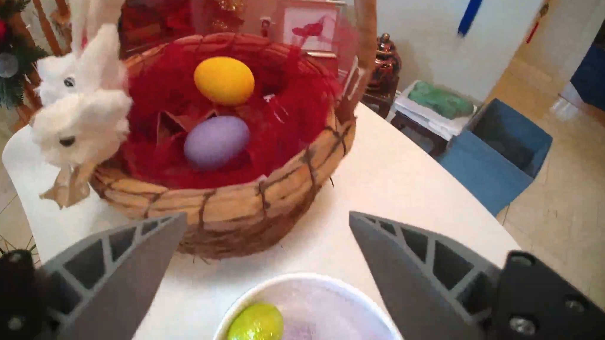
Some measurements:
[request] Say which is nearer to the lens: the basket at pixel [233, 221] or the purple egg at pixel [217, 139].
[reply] The basket, by the look of it.
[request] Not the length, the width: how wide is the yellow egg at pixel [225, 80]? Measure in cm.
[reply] I'd say 5.2 cm.
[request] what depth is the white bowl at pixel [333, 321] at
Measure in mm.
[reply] Close to 219 mm.
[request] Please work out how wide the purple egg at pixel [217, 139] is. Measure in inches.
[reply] About 1.4 in.
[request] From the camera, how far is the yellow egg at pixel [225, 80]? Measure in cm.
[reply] Roughly 23.5 cm.
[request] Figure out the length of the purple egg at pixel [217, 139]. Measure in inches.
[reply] Roughly 2.0 in.
